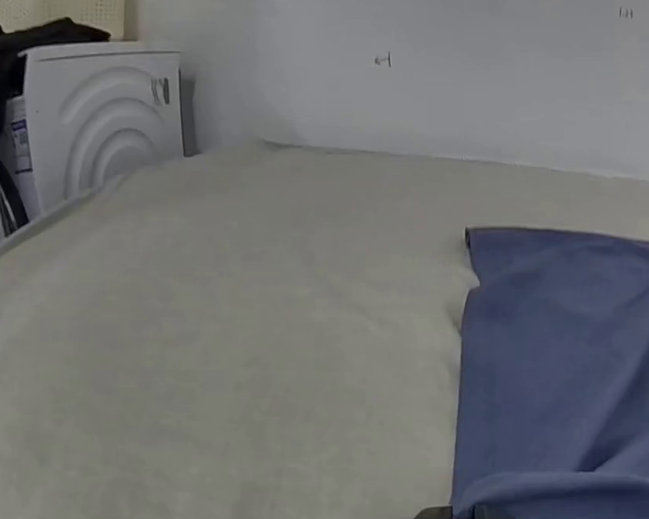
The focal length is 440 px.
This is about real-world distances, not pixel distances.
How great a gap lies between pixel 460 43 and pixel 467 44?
1.9cm

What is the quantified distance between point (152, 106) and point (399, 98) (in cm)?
69.2

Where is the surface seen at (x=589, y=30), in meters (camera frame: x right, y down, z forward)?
(0.643, -0.643, 0.936)

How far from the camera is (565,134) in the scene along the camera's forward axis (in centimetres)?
104.8

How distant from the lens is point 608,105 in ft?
3.207

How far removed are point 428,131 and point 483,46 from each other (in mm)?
282

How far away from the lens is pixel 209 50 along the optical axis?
4.432 feet

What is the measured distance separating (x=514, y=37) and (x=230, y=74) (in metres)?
0.851

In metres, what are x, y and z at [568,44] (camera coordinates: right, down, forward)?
(0.595, -0.600, 0.971)

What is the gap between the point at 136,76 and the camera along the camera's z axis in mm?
1101

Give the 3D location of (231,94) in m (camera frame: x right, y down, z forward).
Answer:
(-0.319, -0.522, 1.370)

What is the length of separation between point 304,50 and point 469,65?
47.8 centimetres

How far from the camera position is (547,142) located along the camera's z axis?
3.523ft

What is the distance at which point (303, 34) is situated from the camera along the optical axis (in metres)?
1.231

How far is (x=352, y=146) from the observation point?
4.214 feet

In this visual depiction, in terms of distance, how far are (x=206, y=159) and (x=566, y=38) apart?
96.4cm

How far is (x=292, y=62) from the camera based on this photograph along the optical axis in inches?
49.99

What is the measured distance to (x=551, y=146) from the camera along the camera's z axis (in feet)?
3.517
